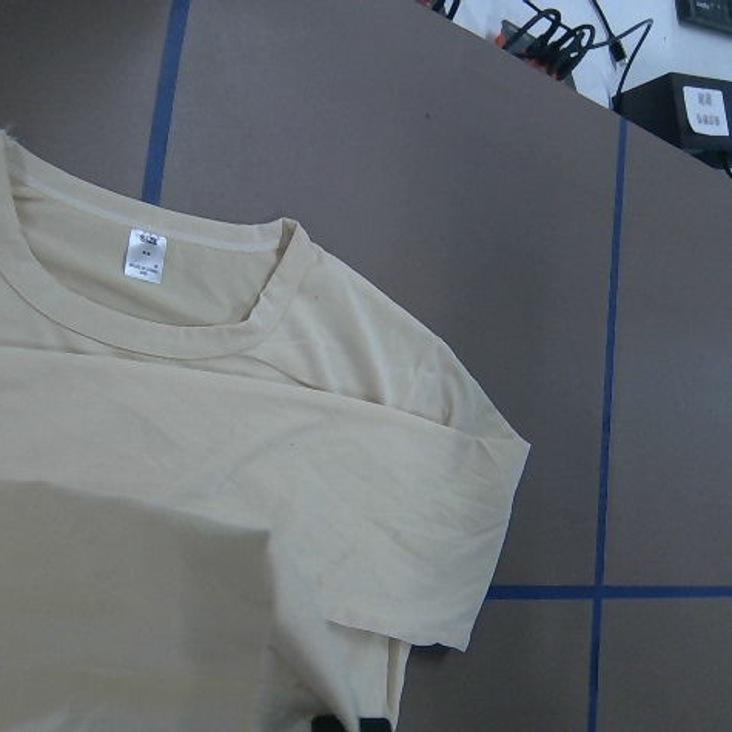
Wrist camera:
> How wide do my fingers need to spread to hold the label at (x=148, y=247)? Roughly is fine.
Just about 2 centimetres.
